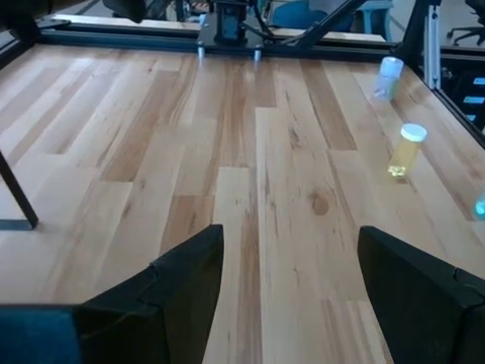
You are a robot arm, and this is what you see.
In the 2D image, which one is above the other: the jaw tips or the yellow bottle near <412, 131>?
the yellow bottle near <412, 131>
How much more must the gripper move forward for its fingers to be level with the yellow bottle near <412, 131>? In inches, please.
10.2
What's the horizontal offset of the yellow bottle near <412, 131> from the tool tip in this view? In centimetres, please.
14.7 to the right
